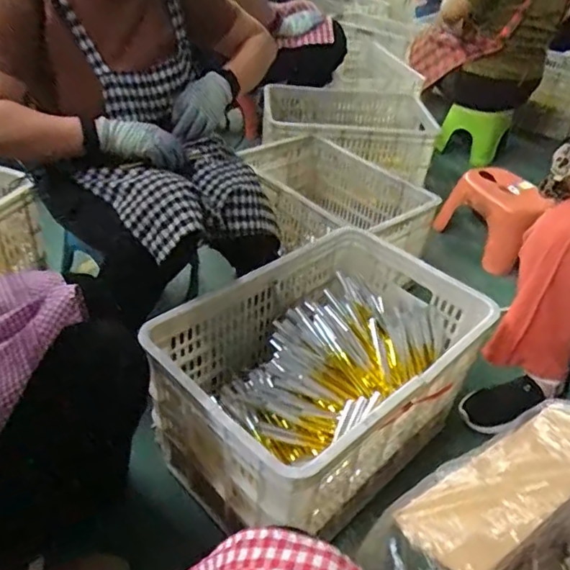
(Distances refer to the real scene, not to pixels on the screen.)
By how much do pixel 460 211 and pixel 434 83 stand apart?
713 mm

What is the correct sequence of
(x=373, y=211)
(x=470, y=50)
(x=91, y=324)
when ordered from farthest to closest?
(x=470, y=50), (x=373, y=211), (x=91, y=324)

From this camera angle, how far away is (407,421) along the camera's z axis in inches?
33.72

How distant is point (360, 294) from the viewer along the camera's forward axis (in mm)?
1096

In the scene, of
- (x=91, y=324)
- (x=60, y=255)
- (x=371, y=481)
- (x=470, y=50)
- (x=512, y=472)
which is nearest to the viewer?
(x=91, y=324)

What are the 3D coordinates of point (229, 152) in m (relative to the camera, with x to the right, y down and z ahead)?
(-0.113, -0.268, 1.077)

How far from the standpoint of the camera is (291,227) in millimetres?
1388

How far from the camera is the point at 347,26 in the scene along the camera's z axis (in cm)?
235.2

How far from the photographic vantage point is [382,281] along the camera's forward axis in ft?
3.677

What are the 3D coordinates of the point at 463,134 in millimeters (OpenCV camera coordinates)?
(703, -595, 2106)

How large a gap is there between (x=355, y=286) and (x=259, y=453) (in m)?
0.506

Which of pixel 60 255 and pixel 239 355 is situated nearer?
pixel 239 355

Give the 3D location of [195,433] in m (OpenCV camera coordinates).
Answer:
(-0.138, 0.229, 0.824)

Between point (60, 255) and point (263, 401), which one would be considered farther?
point (60, 255)

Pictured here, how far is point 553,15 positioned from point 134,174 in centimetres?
171.2

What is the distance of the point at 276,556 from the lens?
1.568ft

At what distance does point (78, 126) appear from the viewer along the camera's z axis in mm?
929

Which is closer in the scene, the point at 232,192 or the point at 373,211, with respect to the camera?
the point at 232,192

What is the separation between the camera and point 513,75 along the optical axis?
6.458ft

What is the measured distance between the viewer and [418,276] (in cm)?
107.5

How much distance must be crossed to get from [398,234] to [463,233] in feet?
1.556

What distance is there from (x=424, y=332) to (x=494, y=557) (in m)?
0.506

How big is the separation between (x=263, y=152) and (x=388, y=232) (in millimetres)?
460
